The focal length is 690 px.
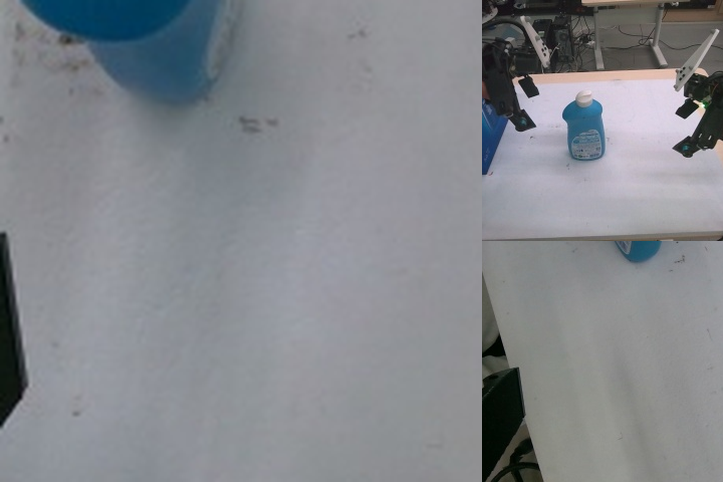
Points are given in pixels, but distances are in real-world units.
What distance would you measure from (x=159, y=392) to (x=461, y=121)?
0.175 metres

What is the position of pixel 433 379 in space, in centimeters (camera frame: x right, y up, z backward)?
(8.6, -6.2, -29.9)

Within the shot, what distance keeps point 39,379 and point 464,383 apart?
186 mm

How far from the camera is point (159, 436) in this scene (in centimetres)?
30.1

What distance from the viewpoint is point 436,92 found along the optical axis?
285 millimetres

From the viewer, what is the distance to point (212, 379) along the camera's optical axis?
298mm

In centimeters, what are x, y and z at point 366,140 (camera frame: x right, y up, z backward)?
(5.4, 4.3, -28.8)

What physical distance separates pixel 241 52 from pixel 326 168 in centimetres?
6.0

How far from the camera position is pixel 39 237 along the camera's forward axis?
0.292 metres

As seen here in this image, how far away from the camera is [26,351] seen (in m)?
0.296

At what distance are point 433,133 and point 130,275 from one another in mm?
142

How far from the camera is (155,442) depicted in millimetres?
301

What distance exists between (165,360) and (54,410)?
5.2cm

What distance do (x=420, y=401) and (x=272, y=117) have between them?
0.141 metres

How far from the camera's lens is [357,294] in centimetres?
29.5

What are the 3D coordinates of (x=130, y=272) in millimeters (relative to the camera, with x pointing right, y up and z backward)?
(-46, -13, -293)

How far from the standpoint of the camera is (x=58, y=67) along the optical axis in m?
0.284

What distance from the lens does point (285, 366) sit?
298mm
